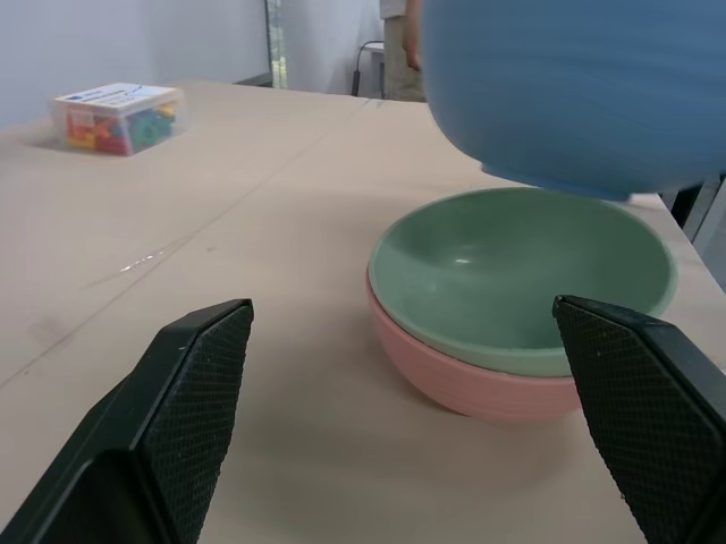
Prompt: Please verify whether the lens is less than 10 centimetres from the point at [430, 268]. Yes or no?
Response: No

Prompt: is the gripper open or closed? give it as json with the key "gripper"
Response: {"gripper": "open"}

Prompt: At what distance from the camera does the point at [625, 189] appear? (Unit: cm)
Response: 17

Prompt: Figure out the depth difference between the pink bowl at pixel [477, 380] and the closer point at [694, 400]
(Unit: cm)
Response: 10

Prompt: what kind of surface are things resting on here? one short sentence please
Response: they're on a light beige tabletop with a few marks on it.

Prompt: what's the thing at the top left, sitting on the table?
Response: a clear plastic box with colorful pieces inside

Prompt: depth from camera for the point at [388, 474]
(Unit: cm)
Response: 19

